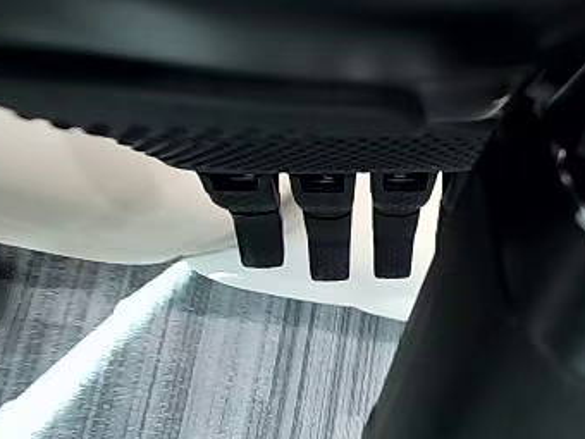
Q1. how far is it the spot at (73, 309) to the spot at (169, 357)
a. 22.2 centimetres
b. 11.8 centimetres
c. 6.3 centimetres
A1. b.

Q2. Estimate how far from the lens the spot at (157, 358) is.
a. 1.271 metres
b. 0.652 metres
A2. b.

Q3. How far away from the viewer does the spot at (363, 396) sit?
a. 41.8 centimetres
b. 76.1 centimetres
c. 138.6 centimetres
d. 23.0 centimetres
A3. b.

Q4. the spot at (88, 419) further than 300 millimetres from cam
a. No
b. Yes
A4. b.

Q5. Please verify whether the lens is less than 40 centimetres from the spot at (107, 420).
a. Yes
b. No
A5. b.

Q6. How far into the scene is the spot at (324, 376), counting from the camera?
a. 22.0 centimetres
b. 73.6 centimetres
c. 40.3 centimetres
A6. b.

